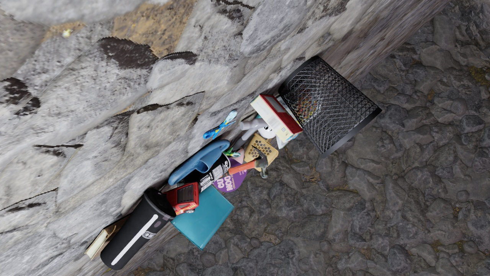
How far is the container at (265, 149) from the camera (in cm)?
150.2
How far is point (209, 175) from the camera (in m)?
1.070
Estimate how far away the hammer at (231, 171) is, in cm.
121.4
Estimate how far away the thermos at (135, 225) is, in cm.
95.0
